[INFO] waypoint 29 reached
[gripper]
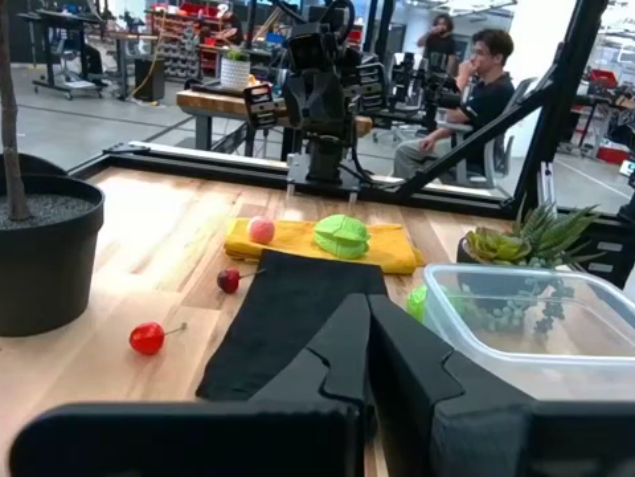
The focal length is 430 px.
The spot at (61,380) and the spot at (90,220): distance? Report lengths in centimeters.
11.6 cm

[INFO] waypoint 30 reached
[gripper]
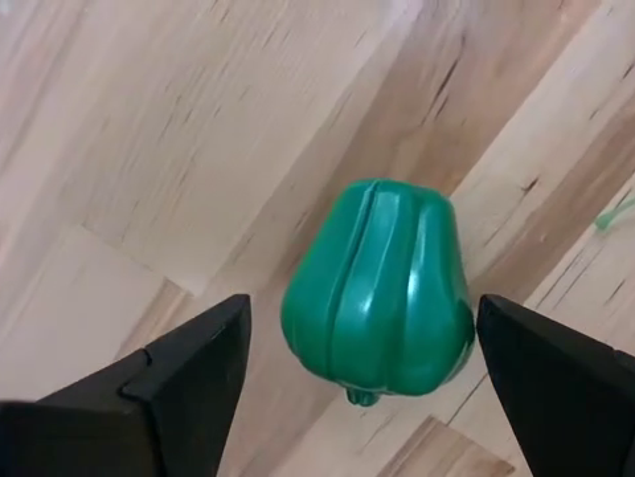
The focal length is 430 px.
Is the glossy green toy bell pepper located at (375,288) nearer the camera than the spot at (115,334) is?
Yes

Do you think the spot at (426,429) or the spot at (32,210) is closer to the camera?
The spot at (32,210)

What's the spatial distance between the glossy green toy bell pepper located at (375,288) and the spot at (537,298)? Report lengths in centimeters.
7.7 cm

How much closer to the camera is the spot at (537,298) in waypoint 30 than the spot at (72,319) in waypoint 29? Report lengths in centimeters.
21.9 cm

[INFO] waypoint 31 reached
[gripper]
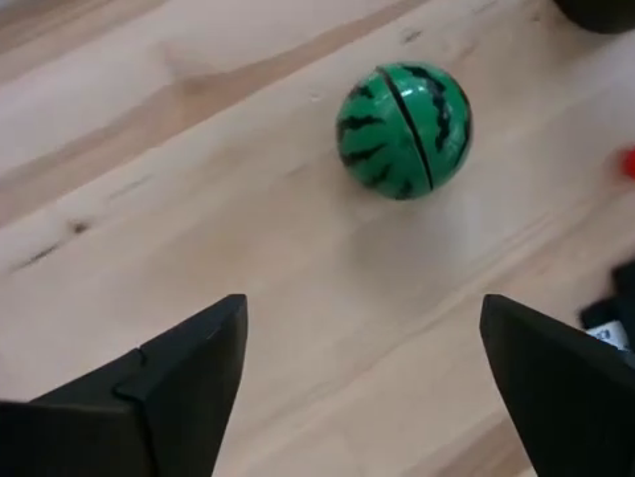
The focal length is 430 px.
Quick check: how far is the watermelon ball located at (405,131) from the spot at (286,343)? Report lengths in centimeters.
12.6 cm

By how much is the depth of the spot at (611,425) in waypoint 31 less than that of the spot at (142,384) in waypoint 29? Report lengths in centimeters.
24.5 cm

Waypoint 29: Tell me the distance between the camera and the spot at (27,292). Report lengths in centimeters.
31.6 cm

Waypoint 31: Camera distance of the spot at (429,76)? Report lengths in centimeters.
17.8 cm

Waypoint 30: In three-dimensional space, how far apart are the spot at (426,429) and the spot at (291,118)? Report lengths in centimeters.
11.6 cm

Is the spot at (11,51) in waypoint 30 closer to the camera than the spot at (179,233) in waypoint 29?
Yes

